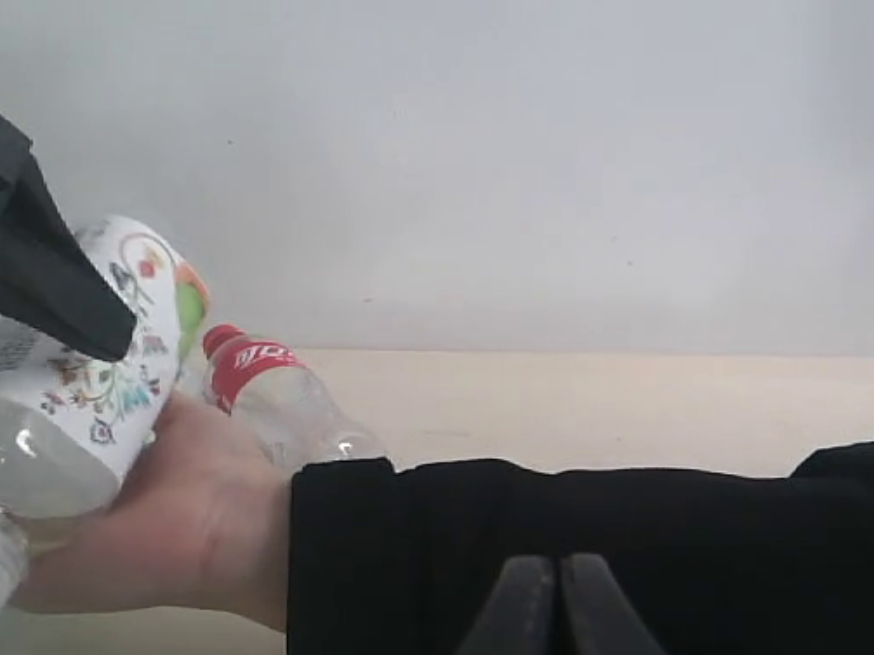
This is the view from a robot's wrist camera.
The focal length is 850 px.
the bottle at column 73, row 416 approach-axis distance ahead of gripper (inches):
4.4
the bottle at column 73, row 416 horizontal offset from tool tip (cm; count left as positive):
+12.5
